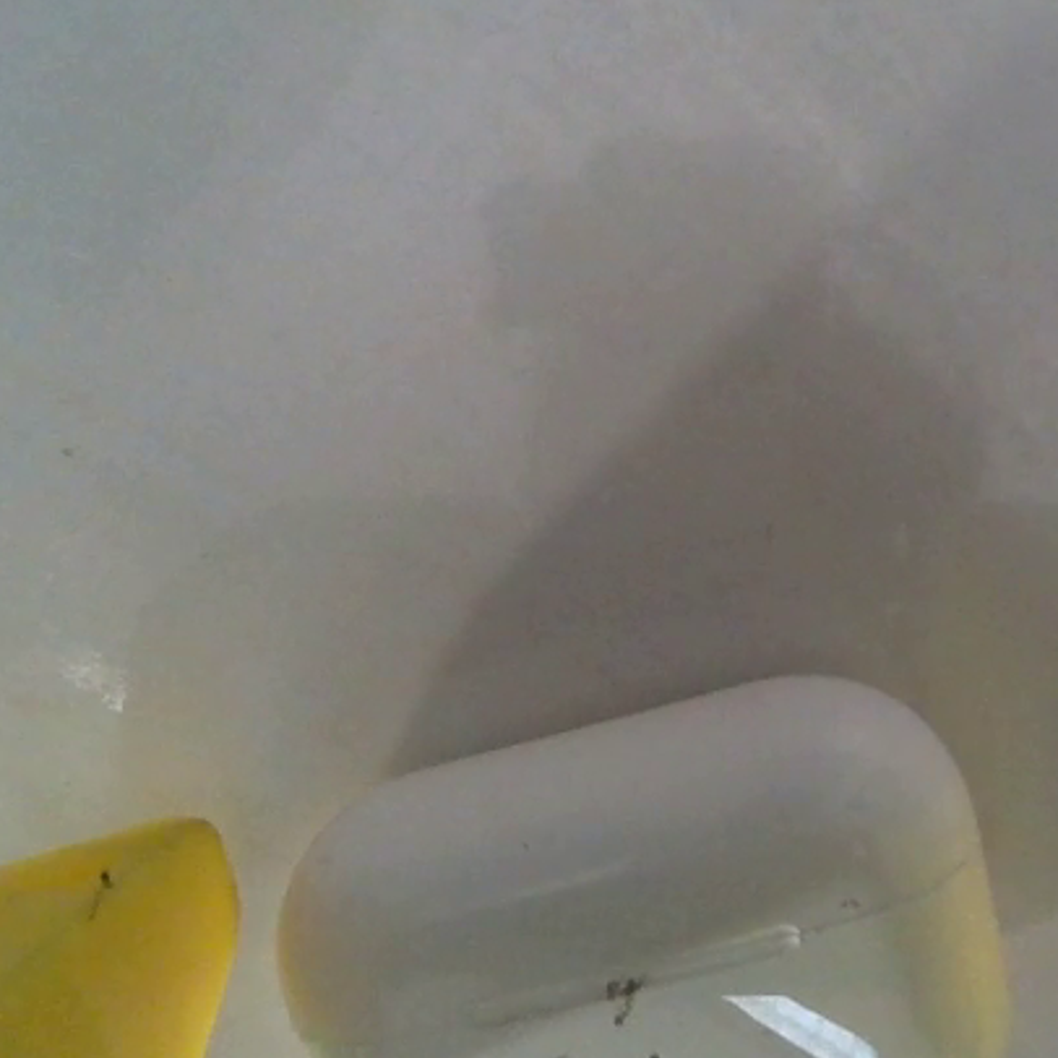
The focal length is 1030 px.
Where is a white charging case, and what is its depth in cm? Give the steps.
Position in the image: (707, 905)
Endpoints: (287, 896), (988, 896)
Apparent size = 988 - 287 = 701 px
Real size: about 5.8 cm
Depth = focal length * real size / apparent size = 1030 * 5.8 / 701 = 8.5 cm
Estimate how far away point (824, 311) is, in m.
0.09
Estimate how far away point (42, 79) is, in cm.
8.4
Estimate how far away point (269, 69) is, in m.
0.09
